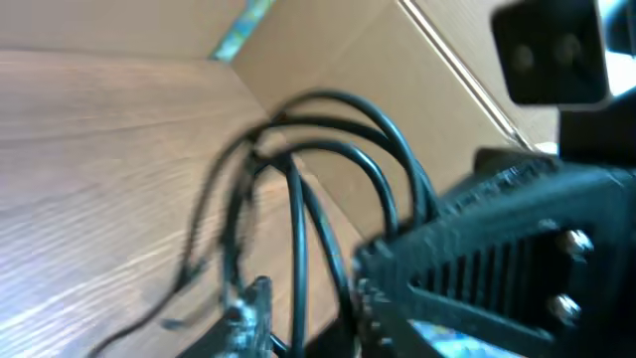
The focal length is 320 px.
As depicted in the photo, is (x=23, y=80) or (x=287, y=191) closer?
(x=23, y=80)

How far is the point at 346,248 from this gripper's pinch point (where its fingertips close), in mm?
718

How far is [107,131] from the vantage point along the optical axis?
0.520 meters

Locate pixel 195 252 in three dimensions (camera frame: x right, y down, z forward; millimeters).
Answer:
(-196, 115, 509)

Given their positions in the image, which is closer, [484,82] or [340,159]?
[484,82]

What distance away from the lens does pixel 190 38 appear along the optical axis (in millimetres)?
732

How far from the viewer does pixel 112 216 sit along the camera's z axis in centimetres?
45.2

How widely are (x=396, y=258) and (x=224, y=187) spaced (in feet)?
1.891

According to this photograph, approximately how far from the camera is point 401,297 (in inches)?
3.68

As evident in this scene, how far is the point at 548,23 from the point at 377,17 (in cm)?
66.7

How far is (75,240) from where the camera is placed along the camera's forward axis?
40.4 centimetres

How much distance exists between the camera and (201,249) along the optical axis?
52.0cm

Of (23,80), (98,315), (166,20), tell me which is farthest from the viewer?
(166,20)

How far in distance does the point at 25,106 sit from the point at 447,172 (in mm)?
765

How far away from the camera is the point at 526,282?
3.89 inches

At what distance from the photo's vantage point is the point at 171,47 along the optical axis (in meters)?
0.717

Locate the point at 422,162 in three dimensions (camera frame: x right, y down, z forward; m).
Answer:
(0.241, -0.039, 0.748)

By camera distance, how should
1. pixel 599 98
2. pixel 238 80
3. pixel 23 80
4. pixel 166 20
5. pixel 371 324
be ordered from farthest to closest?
1. pixel 238 80
2. pixel 166 20
3. pixel 23 80
4. pixel 599 98
5. pixel 371 324

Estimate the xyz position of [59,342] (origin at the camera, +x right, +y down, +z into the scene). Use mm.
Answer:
(-277, 174, 341)

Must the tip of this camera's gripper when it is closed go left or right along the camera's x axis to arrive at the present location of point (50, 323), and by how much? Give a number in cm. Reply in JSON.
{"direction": "left", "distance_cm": 28.8}

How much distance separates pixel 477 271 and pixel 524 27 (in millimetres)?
90

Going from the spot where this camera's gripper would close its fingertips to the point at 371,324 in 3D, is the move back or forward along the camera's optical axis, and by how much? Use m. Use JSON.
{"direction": "back", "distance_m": 0.021}

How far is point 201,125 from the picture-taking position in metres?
0.681

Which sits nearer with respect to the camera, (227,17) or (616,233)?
(616,233)

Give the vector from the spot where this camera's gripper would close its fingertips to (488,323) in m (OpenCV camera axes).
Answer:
(0.052, 0.010, 0.002)

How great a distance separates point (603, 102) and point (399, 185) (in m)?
0.693

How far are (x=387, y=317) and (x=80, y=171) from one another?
525 mm
